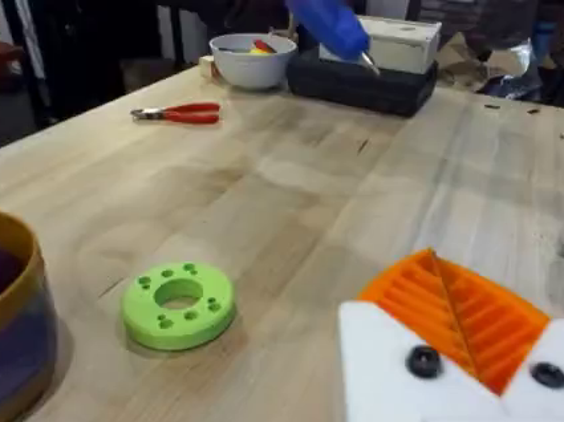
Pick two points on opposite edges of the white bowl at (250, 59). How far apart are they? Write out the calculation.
Real size ≈ 12.5 cm
Opposite edges: (214, 61), (287, 61)
Size in pixels = 287 - 214 = 73 px
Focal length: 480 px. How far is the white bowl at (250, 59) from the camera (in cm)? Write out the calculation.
Depth = focal length · real size / size in pixels = 480 · 12.5 / 73 = 82.2 cm
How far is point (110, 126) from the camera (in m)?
0.705
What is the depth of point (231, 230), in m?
0.499
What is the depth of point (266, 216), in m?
0.524
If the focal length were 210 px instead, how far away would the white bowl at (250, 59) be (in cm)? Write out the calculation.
Depth = focal length · real size / size in pixels = 210 · 12.5 / 73 = 36.0 cm
